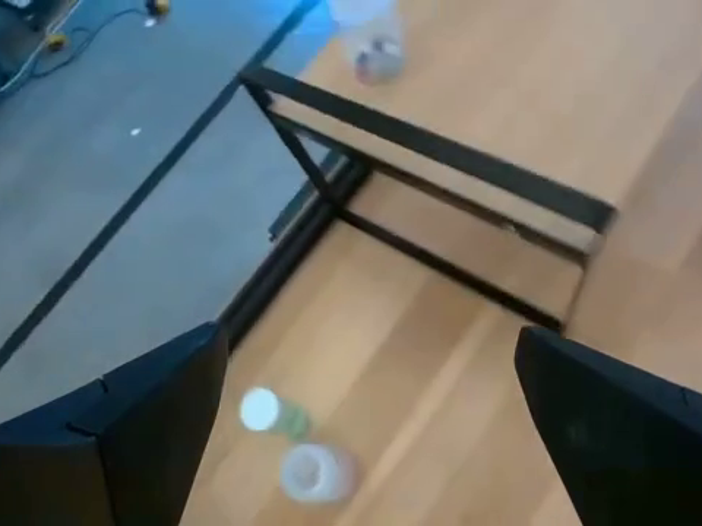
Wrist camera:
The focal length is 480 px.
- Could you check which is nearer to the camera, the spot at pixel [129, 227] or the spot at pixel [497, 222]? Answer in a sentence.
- It's the spot at pixel [497, 222].
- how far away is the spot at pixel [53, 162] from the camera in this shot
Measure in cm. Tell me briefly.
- Approximately 195.0 centimetres.
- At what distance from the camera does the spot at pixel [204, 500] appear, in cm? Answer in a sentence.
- The spot at pixel [204, 500] sits about 34.2 centimetres away.
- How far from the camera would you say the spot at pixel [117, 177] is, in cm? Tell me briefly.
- 179.7 centimetres or so.
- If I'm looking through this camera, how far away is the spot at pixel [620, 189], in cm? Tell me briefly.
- Roughly 20.9 centimetres.
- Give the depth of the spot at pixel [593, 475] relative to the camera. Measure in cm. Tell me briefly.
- Somewhere near 8.1 centimetres.
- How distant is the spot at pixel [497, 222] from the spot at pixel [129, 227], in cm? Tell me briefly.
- approx 168.2 centimetres
